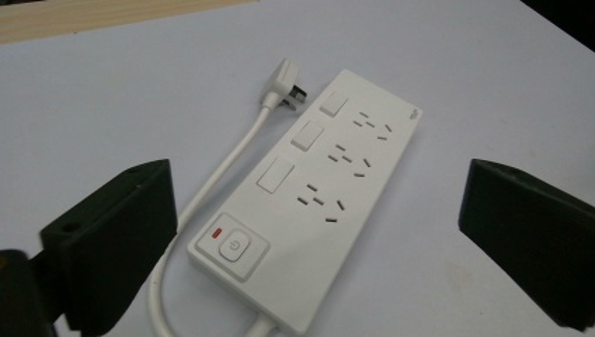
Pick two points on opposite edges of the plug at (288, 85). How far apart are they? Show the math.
True size ≈ 3.9 cm
Edge pixels: (279, 104), (298, 66)
Size in pixels = √((298 − 279)² + (104 − 66)²) = 42 px
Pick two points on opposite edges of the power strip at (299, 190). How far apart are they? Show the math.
True size ≈ 8.4 cm
Edge pixels: (255, 167), (362, 225)
Size in pixels = √((362 − 255)² + (225 − 167)²) = 122 px
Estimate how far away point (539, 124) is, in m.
0.324
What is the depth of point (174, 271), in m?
0.198
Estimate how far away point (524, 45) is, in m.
0.401
